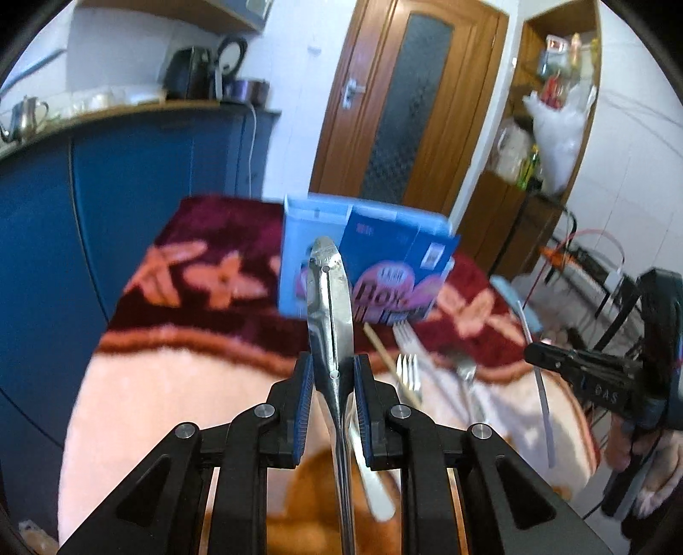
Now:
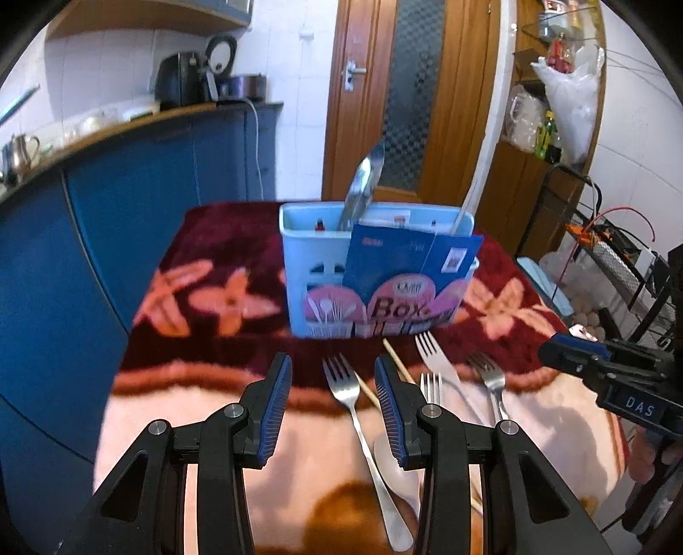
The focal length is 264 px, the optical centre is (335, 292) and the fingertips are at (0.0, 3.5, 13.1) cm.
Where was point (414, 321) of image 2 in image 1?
[393, 311]
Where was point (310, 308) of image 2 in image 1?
[301, 285]
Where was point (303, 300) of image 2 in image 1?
[296, 277]
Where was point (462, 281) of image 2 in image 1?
[437, 279]
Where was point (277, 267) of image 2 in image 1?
[268, 255]
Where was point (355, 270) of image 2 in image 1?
[347, 253]
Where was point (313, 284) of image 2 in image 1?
[308, 262]
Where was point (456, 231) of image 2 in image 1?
[437, 231]
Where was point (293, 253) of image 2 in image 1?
[293, 234]
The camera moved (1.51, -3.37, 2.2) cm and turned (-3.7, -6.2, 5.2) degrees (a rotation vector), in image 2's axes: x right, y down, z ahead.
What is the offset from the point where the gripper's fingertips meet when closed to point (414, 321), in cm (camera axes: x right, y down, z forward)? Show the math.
Same point in image 1: (393, 311)
Lens distortion: small
Corrected for the turn = (393, 311) rotated by (3.7, 6.2, -5.2) degrees = (424, 287)
Shift in y = 287 − 321 = -34 px
Pixels from centre = 287 − 292 = -5 px
Depth = (focal length × move down − pixels from centre × move ahead) ÷ shift = (264 × (-3.37) − (-5) × 2.2) ÷ (-34) = (-889.68 − (-11)) ÷ (-34) = -878.68 ÷ (-34) = 25.8 cm
Right of the camera ≈ 8.0 cm
Down from the camera ≈ 3.0 cm
Offset = (right, down, depth) − fingertips = (8.0, 3.0, 25.8) − (0.0, 3.5, 13.1) = (8.0, -0.5, 12.7) cm
If I closed now, would that point be between the fingertips? no
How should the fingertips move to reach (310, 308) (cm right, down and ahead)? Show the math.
Same point in image 1: (301, 285)
Lens distortion: small
Corrected for the turn = (301, 285) rotated by (3.7, 6.2, -5.2) degrees = (328, 270)
Shift in y = 270 − 308 = -38 px
Pixels from centre = 270 − 292 = -22 px
Depth = (focal length × move down − pixels from centre × move ahead) ÷ shift = (264 × (-3.37) − (-22) × 2.2) ÷ (-38) = (-889.68 − (-48.4)) ÷ (-38) = -841.28 ÷ (-38) = 22.1 cm
Right of the camera = (x − centre x) × depth ÷ focal length = (310 − 335) × 22.1 ÷ 264 = -2.1 cm
Down from the camera = (y − centre y) × depth ÷ focal length = (308 − 292) × 22.1 ÷ 264 = 1.3 cm
Offset = (right, down, depth) − fingertips = (-2.1, 1.3, 22.1) − (0.0, 3.5, 13.1) = (-2.1, -2.2, 9.0) cm
If I closed now, would that point be between the fingertips? no
